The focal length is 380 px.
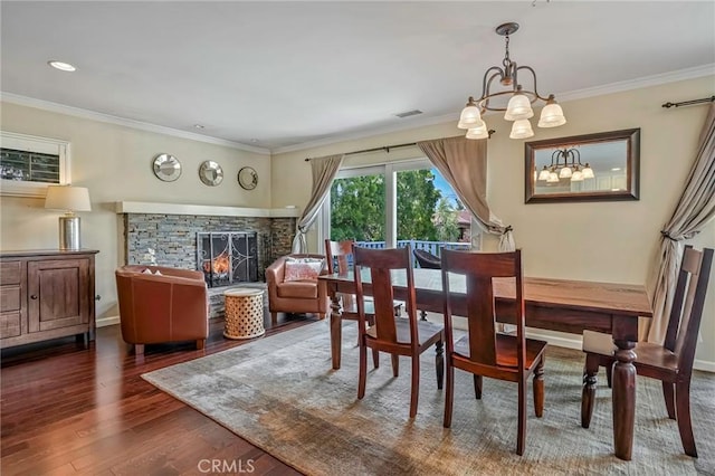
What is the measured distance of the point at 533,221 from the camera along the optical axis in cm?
383

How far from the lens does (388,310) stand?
2.34 m

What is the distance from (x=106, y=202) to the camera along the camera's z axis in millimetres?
4391

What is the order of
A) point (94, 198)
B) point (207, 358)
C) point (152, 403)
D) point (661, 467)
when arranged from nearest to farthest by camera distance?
1. point (661, 467)
2. point (152, 403)
3. point (207, 358)
4. point (94, 198)

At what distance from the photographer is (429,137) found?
14.7 feet

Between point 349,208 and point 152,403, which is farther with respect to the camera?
point 349,208

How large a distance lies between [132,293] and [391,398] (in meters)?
2.41

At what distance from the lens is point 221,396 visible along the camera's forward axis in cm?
253

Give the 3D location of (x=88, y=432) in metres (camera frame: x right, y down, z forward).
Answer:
(-1.50, 1.09, 2.09)

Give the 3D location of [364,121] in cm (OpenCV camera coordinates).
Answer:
(9, -142, 457)

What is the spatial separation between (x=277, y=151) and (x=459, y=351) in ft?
16.1

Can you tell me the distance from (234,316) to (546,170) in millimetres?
3485

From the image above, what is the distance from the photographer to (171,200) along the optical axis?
501cm

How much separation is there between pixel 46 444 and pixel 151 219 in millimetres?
3123

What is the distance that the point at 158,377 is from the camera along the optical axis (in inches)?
112

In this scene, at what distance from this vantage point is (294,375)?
9.41 ft

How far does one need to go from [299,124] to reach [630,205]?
11.9ft

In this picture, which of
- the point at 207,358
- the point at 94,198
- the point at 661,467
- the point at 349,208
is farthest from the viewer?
the point at 349,208

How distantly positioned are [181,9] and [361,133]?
121 inches

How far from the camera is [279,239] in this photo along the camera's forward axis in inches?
239

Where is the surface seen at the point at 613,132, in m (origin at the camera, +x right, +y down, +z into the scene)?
(2.32, -0.95, 3.39)

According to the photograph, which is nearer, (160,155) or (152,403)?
(152,403)

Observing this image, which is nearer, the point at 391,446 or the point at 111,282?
the point at 391,446
